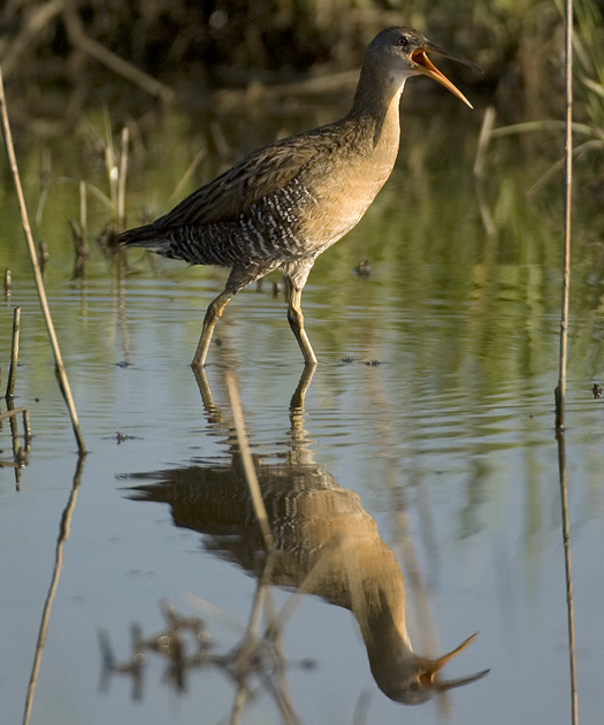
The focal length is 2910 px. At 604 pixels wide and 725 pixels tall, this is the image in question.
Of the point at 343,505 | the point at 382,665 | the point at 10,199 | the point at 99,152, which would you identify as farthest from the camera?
the point at 99,152

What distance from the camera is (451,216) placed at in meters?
22.1

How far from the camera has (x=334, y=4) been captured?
117 ft

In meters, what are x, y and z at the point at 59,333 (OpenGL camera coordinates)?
(-1.22, 0.15, -14.59)

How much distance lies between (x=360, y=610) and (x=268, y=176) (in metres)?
5.71

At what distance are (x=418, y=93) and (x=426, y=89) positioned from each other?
0.12 meters

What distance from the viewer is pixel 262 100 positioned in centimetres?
3587

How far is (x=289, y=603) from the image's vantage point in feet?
25.8

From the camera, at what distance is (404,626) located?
7746 mm

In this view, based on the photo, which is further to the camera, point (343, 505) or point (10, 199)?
point (10, 199)

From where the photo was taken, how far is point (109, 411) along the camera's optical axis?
38.7ft

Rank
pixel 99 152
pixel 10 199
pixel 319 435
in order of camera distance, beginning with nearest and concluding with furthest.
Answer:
pixel 319 435, pixel 10 199, pixel 99 152

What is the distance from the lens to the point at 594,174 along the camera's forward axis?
2500 cm

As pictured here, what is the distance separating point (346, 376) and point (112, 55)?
24.1m

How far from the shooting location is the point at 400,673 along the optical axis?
7.25 metres

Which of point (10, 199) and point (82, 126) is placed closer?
point (10, 199)

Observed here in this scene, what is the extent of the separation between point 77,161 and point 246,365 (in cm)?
1358

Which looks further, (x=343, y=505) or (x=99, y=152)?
(x=99, y=152)

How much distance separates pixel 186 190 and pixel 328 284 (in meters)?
5.80

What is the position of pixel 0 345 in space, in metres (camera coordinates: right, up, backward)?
(-1.45, 0.08, -13.98)

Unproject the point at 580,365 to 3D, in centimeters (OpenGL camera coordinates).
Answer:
(127, -1, -1323)

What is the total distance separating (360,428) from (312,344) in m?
3.27

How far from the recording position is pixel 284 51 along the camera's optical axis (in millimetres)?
38281
